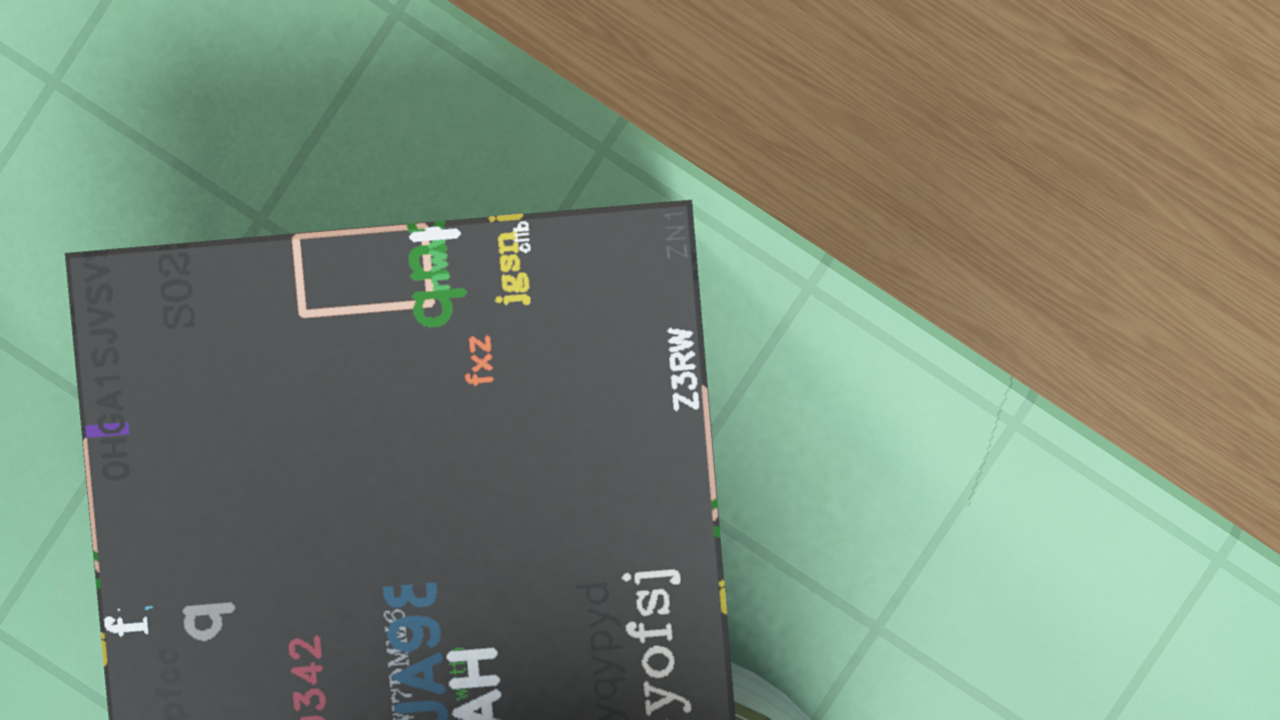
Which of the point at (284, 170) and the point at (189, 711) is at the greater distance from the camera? point at (284, 170)
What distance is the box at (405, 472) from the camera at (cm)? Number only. 29.5
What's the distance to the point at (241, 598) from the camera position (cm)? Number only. 29.5
